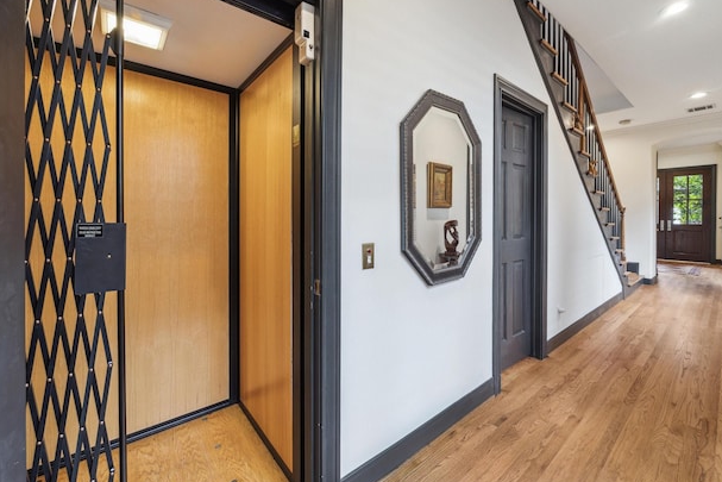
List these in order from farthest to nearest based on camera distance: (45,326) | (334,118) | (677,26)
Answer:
(677,26) → (45,326) → (334,118)

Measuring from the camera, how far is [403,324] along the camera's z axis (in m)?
1.75

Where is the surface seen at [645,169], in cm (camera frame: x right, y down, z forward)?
(504, -127, 613)

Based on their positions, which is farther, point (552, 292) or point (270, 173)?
point (552, 292)

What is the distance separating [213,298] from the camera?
7.32ft

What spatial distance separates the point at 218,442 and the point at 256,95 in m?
1.94

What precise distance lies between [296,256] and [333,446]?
802 millimetres

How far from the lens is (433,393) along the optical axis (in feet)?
6.39

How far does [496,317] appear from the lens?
2.39 meters

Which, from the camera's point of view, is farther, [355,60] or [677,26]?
[677,26]

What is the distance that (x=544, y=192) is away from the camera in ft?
9.49

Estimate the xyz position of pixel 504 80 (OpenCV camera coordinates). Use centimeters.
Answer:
(99, -111, 240)

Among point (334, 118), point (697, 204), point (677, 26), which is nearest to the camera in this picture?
point (334, 118)

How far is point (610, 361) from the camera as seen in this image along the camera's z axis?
9.74 ft

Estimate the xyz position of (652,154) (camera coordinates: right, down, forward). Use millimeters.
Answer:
(5216, -1555, 6179)

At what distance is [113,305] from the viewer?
190cm

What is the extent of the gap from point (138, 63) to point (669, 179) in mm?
11288

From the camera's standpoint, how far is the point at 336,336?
145 centimetres

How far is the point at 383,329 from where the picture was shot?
1.65 m

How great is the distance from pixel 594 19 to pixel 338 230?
3064mm

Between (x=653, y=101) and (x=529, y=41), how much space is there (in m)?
3.51

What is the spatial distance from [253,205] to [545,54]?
2669mm

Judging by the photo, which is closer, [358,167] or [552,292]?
[358,167]
